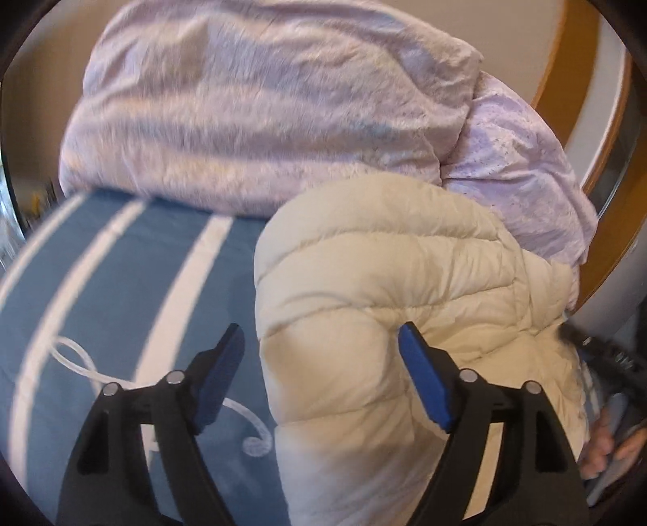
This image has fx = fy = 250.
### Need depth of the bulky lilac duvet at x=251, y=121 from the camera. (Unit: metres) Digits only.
0.247

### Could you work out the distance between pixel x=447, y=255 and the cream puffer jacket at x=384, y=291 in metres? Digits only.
0.059

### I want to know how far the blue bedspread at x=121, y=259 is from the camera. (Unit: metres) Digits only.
0.204

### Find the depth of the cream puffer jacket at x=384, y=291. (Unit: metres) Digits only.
0.131

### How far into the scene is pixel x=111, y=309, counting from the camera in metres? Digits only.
0.167

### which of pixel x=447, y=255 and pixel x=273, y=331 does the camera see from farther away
pixel x=447, y=255

